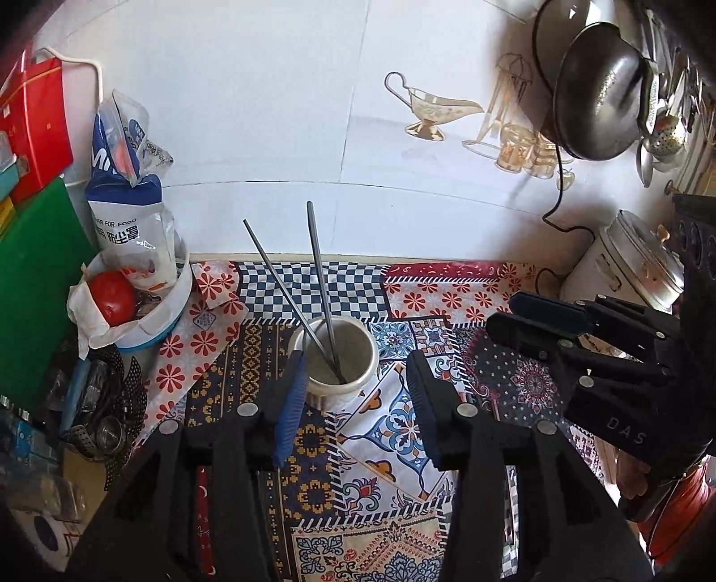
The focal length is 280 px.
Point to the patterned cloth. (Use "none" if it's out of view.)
(x=385, y=448)

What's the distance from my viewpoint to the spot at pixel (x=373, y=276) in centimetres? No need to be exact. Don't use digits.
Forty-seven centimetres

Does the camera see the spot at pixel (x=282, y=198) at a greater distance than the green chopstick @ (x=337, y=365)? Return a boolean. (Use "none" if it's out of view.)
none

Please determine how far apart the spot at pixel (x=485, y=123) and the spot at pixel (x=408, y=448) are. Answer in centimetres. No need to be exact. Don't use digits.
Forty-three centimetres

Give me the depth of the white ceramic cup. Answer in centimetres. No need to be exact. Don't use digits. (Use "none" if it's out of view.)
Twenty-five centimetres

